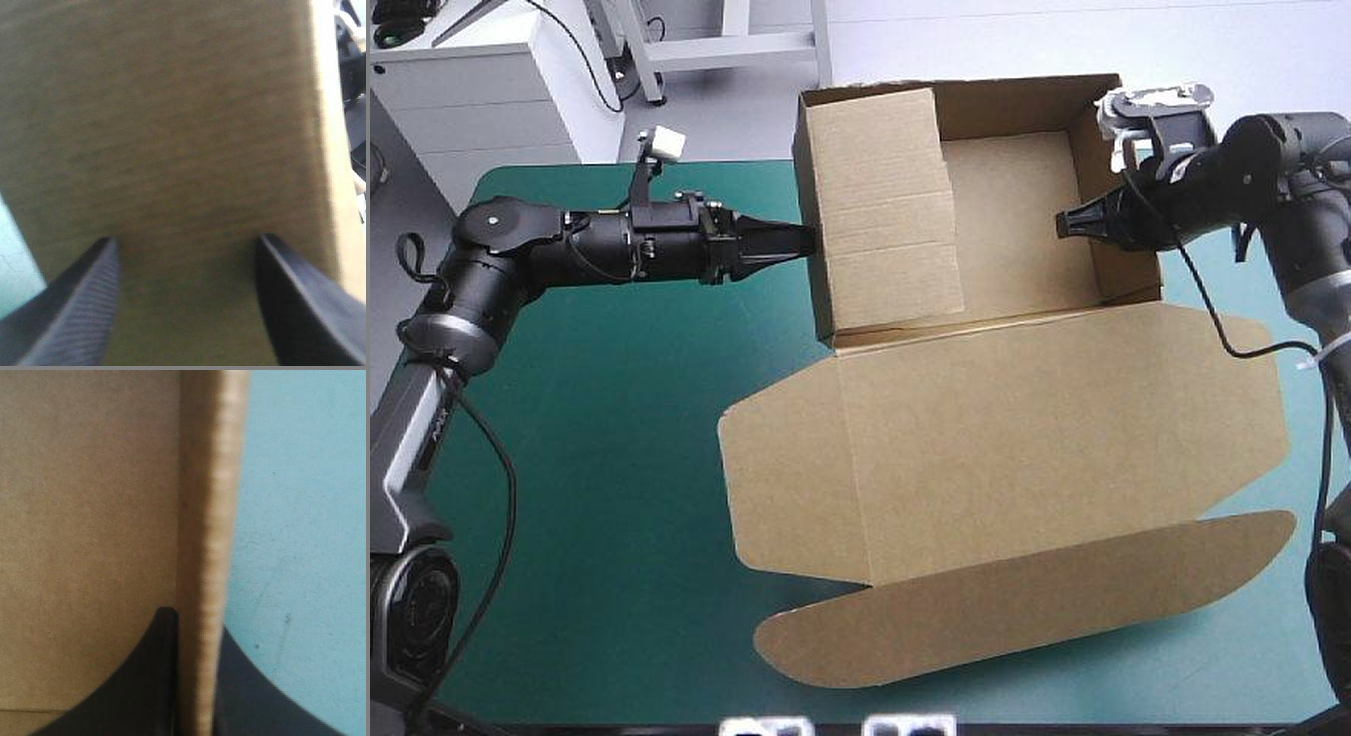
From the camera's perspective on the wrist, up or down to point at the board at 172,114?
Up.
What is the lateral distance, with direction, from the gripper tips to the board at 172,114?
0.2 inches left.
